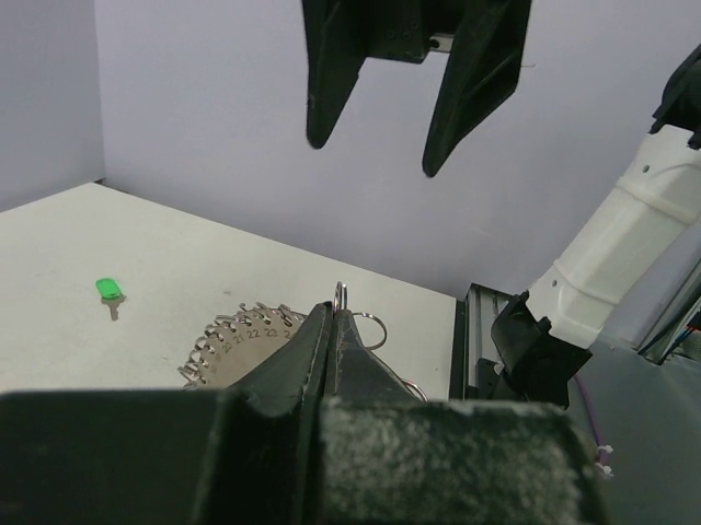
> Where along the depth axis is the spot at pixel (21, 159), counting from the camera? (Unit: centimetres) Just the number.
66.4
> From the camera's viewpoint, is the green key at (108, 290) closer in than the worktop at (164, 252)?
yes
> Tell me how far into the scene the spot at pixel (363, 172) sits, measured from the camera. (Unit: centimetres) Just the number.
71.4
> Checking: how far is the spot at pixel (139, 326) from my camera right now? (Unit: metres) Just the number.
0.502
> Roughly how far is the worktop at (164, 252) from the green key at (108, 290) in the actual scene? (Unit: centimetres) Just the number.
12.6
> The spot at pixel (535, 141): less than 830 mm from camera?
yes
